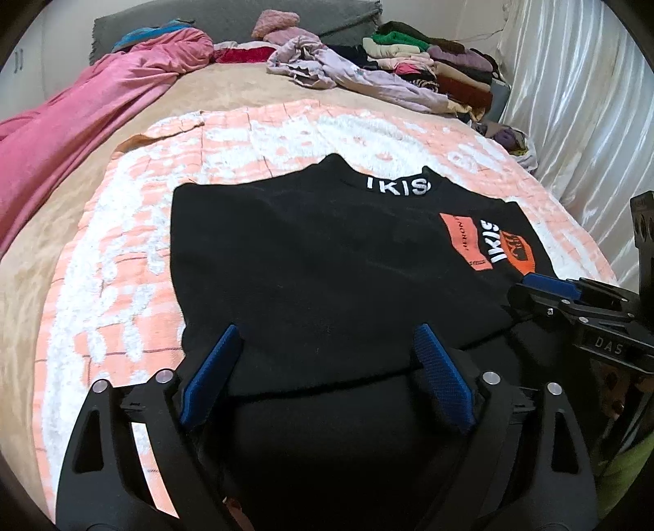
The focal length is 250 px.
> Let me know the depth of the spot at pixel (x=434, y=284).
I'd estimate 164 mm.
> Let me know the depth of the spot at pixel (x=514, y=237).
I'd estimate 228 mm.
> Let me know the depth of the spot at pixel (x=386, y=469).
I'd estimate 91 mm.
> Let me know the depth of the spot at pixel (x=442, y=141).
I'd estimate 476 mm.
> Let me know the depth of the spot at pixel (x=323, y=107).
I'd estimate 448 mm.
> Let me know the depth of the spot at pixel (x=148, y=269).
I'd estimate 155 mm.
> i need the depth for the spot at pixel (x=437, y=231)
I'd estimate 203 mm.
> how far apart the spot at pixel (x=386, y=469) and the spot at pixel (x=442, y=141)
Just about 583 mm.
